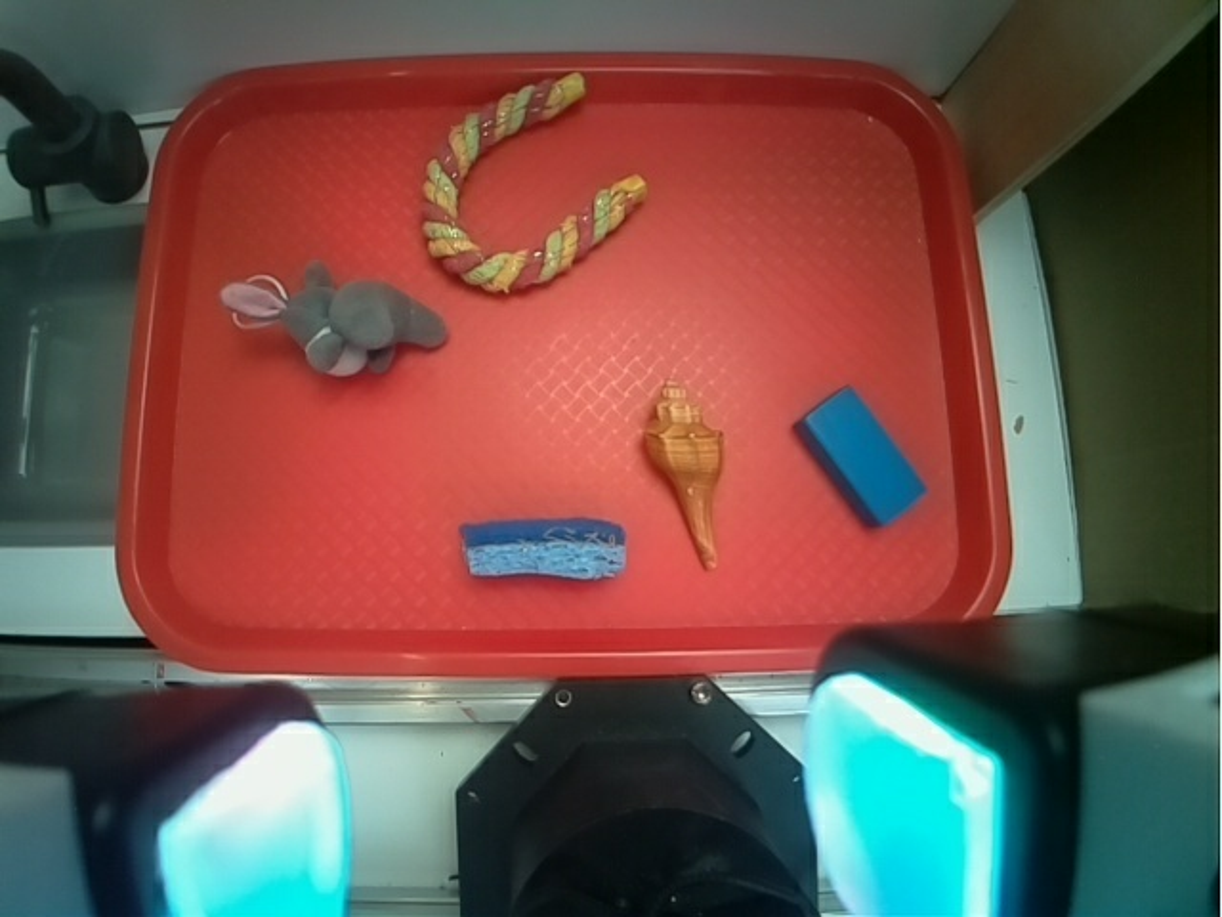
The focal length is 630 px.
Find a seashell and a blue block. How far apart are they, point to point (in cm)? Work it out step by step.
Seashell: at (686, 469), depth ~ 31.8 cm
Blue block: at (860, 457), depth ~ 32.3 cm
Gap across the image ~ 9.2 cm
Depth gap = 32.3 - 31.8 = 0.5 cm
Straight-line distance = sqrt(gap across the image**2 + depth gap**2) = sqrt(9.2**2 + 0.5**2) = 9.2 cm
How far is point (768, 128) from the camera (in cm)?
35.7
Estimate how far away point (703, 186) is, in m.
0.353
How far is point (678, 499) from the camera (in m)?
0.327
